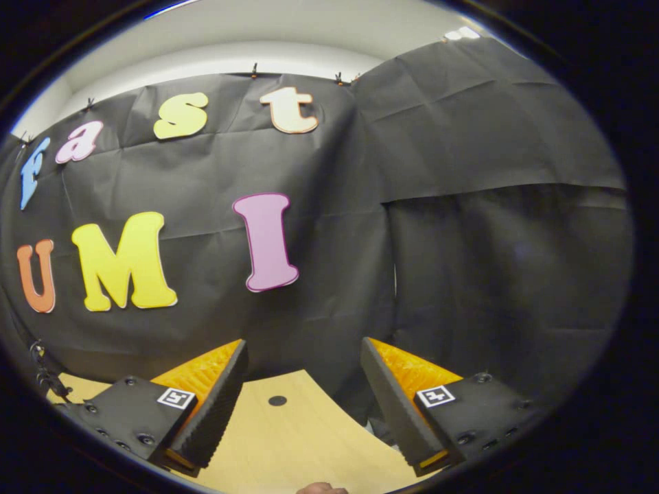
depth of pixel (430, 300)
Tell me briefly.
0.780 m from the camera.

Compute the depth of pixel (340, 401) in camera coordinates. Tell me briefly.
It's roughly 0.813 m from the lens.

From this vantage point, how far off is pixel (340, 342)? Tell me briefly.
Approximately 0.800 m.

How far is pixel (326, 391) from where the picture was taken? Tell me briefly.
Maybe 0.784 m.

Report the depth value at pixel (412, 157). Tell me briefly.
About 0.715 m.

